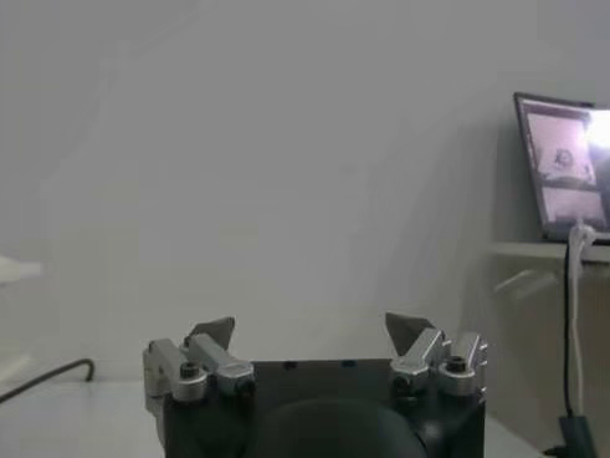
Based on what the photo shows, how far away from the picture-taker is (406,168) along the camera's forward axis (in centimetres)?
70.0

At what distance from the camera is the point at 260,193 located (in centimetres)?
63.5

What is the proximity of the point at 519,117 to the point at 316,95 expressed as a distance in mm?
358

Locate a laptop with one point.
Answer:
(609, 168)

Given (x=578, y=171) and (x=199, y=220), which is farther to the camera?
(x=578, y=171)

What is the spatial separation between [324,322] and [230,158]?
297 millimetres

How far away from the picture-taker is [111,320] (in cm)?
57.8

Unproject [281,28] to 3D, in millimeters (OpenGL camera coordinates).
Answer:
(-37, 315, -646)

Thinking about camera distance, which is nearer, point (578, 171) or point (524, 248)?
point (524, 248)

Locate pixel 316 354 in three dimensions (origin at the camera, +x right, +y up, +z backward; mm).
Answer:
(18, -199, -650)

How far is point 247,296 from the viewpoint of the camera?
0.627 metres

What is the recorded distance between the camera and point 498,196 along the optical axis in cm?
74.4

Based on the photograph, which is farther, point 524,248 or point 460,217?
point 460,217

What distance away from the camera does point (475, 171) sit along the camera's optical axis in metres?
0.733

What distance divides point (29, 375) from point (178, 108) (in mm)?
424

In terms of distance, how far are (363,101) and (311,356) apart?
0.423m

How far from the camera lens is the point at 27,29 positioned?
0.554m

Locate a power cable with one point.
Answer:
(25, 387)

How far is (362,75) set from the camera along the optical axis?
26.79 inches
